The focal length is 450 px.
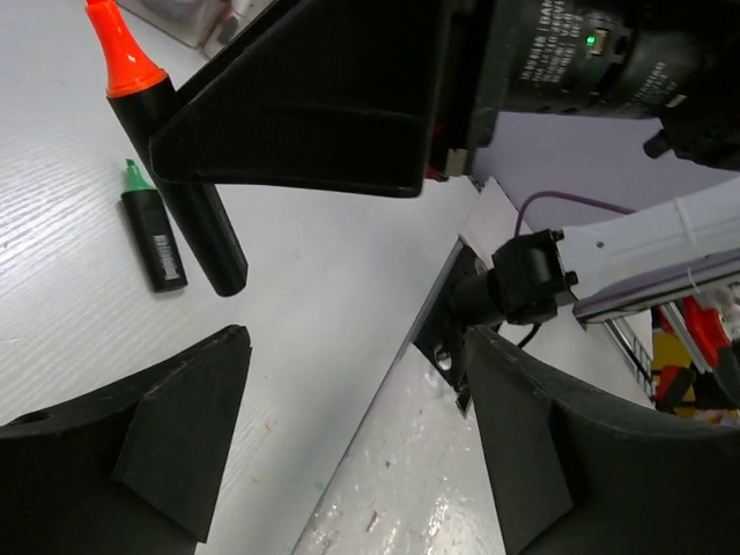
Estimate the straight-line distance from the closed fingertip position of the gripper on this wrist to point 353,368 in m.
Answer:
0.268

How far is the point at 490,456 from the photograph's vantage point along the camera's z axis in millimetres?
120

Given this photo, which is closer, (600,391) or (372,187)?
(600,391)

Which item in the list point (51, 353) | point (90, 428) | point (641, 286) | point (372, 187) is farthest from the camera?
point (641, 286)

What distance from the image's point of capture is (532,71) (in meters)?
0.146

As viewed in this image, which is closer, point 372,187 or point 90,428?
point 90,428

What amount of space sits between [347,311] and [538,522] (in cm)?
34.8

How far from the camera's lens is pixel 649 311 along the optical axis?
1081 millimetres

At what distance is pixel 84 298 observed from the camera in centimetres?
28.1

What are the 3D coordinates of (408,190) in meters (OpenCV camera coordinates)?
(0.011, -0.029, 0.138)

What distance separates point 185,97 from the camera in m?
0.134

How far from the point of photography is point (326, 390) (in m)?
0.383

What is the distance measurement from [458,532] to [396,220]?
0.332 m

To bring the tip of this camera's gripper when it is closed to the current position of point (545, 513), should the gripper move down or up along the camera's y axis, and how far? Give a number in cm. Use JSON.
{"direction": "down", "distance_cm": 2.6}

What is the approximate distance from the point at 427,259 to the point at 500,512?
0.443 meters

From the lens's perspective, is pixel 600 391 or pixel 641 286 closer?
pixel 600 391

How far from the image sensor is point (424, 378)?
0.468 meters

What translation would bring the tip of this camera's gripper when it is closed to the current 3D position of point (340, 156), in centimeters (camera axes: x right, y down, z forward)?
(-0.4, -5.4, -1.6)

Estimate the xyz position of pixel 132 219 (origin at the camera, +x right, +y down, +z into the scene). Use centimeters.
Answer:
(-16.6, -4.5, 31.0)

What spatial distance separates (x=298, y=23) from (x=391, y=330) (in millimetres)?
366

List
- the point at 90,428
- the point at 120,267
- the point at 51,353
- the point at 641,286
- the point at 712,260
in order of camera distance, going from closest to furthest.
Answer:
1. the point at 90,428
2. the point at 51,353
3. the point at 120,267
4. the point at 712,260
5. the point at 641,286

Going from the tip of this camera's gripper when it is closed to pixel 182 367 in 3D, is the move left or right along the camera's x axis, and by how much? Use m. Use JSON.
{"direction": "left", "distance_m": 0.039}

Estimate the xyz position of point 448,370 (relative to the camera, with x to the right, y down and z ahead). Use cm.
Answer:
(8.2, 9.4, 49.4)

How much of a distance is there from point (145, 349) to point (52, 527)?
0.253m

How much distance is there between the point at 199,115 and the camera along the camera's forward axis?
0.404 feet

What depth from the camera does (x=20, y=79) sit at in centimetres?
29.9

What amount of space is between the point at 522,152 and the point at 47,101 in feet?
1.991
